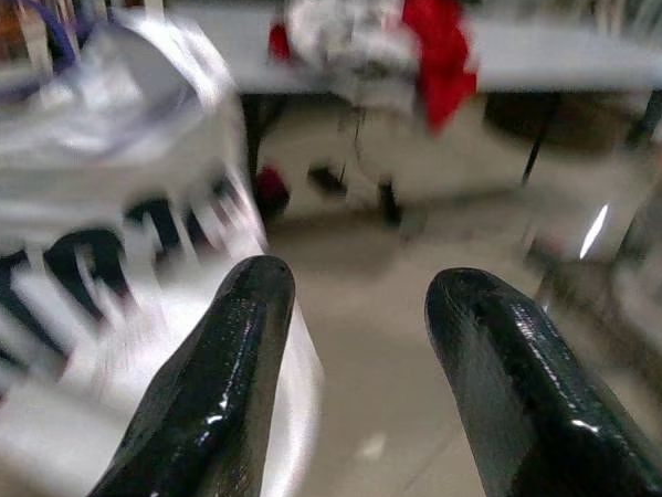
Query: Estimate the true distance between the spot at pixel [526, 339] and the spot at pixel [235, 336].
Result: About 44 millimeters, straight-line.
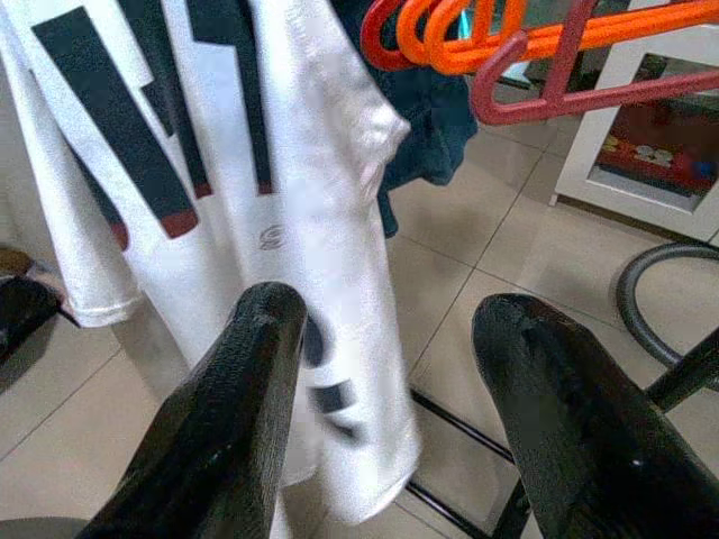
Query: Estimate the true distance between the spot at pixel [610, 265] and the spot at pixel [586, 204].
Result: About 167 millimeters, straight-line.
